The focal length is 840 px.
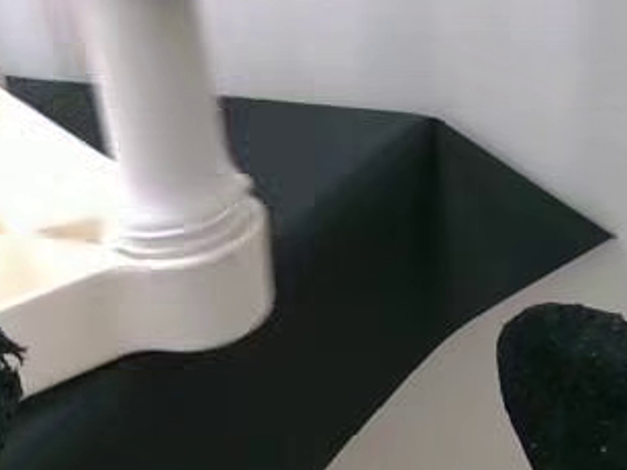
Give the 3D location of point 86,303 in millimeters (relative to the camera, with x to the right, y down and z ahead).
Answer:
(-85, 26, 306)

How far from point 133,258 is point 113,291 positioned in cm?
1.5

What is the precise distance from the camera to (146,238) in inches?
12.01

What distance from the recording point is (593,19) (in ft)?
1.36

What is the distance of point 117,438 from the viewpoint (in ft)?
1.01

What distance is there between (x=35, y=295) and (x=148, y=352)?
0.05m

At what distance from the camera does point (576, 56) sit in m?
0.43

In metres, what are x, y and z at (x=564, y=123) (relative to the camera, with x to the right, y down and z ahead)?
(0.124, -0.055, 0.446)

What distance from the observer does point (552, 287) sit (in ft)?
1.60

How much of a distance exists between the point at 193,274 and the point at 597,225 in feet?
0.80

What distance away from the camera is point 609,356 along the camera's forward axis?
0.285 feet

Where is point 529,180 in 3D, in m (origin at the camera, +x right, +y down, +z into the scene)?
(0.114, -0.028, 0.472)

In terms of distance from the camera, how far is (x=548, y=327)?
0.10 meters

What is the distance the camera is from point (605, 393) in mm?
84

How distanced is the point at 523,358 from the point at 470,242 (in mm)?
411

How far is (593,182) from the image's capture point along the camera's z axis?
1.479ft

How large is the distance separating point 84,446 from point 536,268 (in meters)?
0.29
